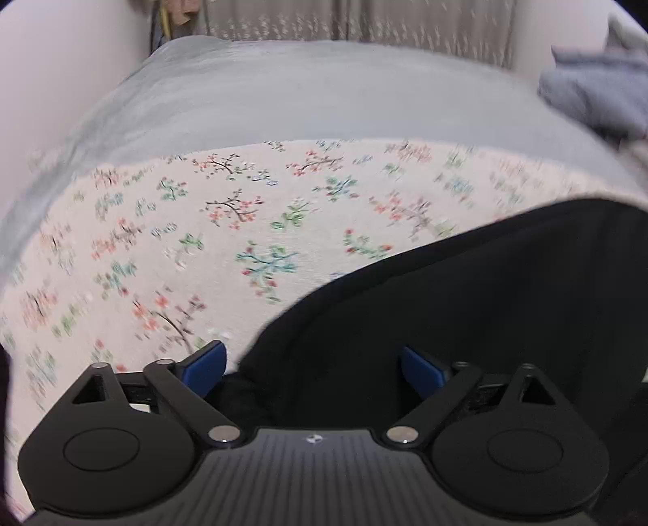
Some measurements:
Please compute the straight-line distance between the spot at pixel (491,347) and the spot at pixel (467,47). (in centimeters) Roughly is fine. 214 cm.
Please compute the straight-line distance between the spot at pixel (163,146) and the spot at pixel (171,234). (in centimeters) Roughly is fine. 19 cm.
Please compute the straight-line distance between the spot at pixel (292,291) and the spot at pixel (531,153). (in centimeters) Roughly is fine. 42 cm.
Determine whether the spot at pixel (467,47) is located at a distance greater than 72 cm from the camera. Yep.
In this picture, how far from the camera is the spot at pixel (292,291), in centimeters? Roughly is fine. 20 cm.
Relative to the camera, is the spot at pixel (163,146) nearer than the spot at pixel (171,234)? Nope.
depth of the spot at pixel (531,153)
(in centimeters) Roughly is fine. 34 cm.
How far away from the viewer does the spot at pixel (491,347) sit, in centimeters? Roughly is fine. 16 cm.
